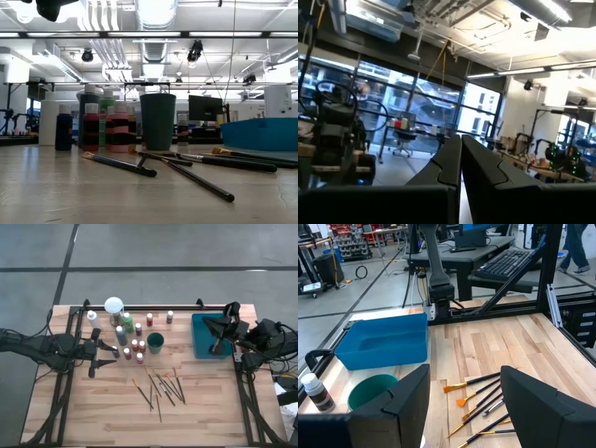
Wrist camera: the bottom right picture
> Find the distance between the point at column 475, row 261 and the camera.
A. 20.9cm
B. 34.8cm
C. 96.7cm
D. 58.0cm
C
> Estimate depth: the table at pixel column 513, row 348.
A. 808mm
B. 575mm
B
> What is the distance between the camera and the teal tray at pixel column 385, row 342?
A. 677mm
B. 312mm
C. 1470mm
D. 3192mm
A
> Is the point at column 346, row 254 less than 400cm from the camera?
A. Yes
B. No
B
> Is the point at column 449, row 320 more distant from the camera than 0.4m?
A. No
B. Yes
B
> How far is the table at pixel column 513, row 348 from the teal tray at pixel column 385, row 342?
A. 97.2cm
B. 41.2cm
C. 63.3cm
B
